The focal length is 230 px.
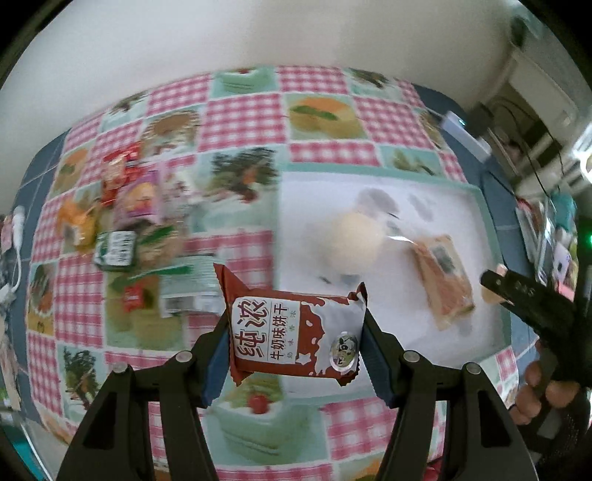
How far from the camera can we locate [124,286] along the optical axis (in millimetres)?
204

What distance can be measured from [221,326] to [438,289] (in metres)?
0.208

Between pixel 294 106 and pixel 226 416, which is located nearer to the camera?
pixel 226 416

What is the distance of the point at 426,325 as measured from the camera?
0.686 ft

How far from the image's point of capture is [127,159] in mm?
224

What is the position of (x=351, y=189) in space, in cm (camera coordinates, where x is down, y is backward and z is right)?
(-7.7, -25.4, 6.6)

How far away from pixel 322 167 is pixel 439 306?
0.194 metres

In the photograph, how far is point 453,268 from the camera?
18.9 centimetres

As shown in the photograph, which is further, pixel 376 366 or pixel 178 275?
pixel 178 275

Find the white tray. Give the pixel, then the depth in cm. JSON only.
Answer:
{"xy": [407, 325], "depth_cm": 20.9}

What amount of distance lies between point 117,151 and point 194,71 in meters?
0.248

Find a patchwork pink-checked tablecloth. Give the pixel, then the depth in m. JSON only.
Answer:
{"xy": [244, 118], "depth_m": 0.289}

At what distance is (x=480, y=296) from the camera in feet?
0.729

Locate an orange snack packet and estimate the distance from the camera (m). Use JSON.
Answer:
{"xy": [444, 280], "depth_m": 0.192}

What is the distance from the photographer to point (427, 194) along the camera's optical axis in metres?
0.264

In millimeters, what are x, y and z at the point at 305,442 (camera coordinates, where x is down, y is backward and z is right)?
(180, -162, 10)

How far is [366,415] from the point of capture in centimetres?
17.5

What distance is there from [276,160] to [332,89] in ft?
0.648

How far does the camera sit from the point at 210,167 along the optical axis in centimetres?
25.8

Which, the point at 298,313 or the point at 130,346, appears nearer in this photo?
the point at 298,313
